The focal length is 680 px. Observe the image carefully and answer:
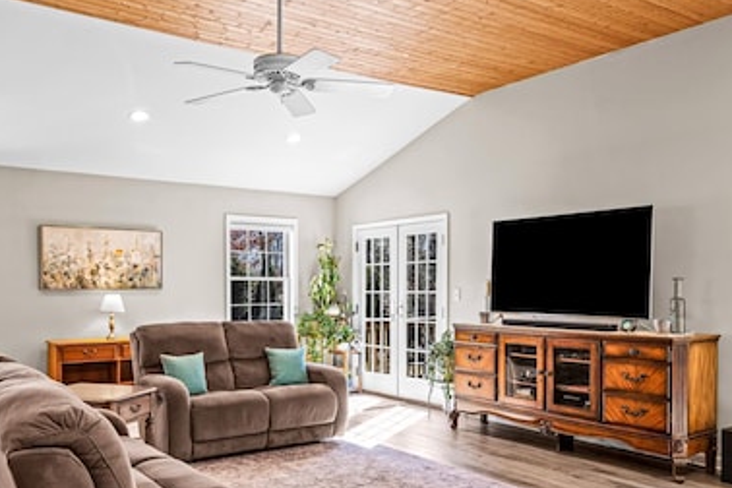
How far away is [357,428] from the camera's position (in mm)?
6139

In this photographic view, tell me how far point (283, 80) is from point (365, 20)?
129 centimetres

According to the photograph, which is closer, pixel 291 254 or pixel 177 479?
pixel 177 479

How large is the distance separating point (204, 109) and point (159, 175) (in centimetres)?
145

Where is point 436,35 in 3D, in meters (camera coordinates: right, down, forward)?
(0.50, -1.53, 5.24)

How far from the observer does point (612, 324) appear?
18.4 feet

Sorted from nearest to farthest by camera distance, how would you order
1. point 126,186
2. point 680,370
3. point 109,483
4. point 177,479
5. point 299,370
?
1. point 109,483
2. point 177,479
3. point 680,370
4. point 299,370
5. point 126,186

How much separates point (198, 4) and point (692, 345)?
157 inches

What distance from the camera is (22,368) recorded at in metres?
2.31

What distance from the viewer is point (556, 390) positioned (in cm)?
547

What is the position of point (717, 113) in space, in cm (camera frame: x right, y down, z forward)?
(249, -92, 522)

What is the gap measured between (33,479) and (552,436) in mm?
5131

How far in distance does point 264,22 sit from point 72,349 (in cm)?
365

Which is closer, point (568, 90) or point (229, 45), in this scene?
point (229, 45)

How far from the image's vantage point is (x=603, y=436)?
514 centimetres

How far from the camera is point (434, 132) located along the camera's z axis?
739 cm

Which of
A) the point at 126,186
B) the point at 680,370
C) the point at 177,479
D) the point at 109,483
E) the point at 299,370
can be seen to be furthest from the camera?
the point at 126,186

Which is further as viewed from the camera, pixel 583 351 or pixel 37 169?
pixel 37 169

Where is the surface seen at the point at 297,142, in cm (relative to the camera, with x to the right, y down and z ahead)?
(-73, -104, 710)

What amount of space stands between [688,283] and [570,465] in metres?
1.62

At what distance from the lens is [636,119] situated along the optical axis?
5677 millimetres

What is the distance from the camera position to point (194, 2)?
438cm

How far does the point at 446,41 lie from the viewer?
538cm
